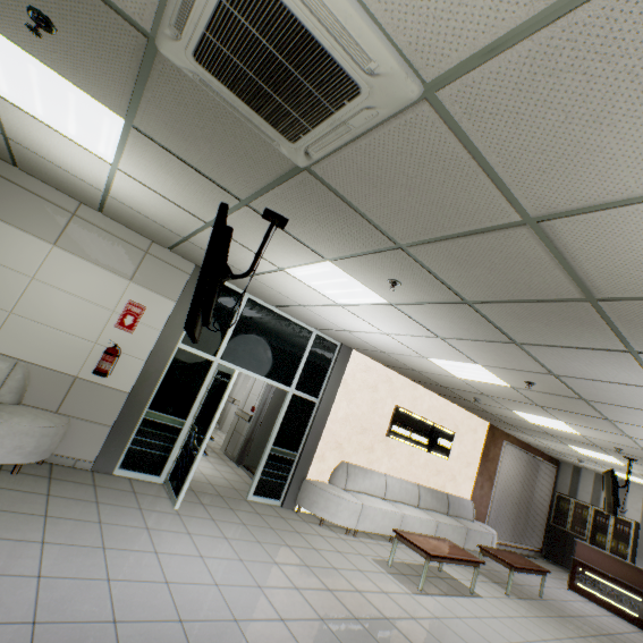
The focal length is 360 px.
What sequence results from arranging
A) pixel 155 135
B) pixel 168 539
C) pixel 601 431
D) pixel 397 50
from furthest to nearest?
pixel 601 431 → pixel 168 539 → pixel 155 135 → pixel 397 50

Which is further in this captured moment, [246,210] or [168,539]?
[168,539]

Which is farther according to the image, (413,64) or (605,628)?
(605,628)

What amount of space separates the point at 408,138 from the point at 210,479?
688 centimetres

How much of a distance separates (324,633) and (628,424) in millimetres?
5033

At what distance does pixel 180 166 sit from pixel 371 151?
5.83 ft

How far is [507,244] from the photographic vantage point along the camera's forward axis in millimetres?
2322

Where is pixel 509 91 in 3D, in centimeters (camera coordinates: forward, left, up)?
(139, -75, 91)

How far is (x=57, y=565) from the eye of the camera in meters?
3.08

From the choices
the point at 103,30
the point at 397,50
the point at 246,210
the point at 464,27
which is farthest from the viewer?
the point at 246,210

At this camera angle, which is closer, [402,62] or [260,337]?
[402,62]

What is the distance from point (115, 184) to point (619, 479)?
624 inches

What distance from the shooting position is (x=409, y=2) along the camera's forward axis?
123 centimetres

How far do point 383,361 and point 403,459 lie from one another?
8.89 feet

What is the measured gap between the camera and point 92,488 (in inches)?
185

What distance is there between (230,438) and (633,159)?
9.64 metres

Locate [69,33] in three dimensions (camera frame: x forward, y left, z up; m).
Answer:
(2.01, 1.41, 1.62)

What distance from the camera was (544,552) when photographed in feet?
40.2

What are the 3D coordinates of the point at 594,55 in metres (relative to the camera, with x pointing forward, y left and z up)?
(1.17, -0.92, 0.90)

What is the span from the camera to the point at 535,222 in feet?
6.73

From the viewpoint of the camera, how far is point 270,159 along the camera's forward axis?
242 centimetres

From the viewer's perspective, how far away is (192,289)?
589cm

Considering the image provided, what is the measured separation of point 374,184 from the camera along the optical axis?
2252 mm
